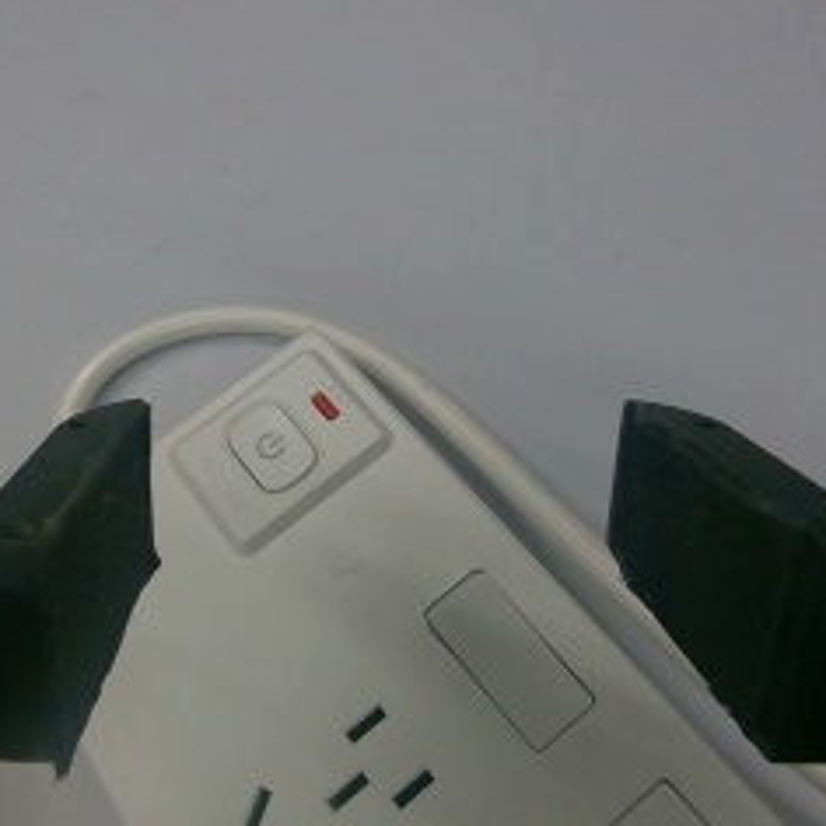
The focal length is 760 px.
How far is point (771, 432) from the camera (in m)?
0.17
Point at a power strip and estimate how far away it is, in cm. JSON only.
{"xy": [369, 677], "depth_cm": 13.5}
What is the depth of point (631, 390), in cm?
17.8
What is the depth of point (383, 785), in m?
0.13
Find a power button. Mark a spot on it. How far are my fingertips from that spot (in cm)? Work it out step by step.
Where the fingertips would meet: at (373, 449), depth ≈ 11.2 cm
Power button: at (271, 446), depth ≈ 15.4 cm
Ahead = object depth − fingertip depth = 15.4 − 11.2 = 4.2 cm
Right of the fingertips ≈ -1.7 cm
Down from the fingertips ≈ 0.2 cm
Total distance = √(ahead² + right² + down²) = √(4.2² + (-1.7)² + 0.2²) = 4.5 cm
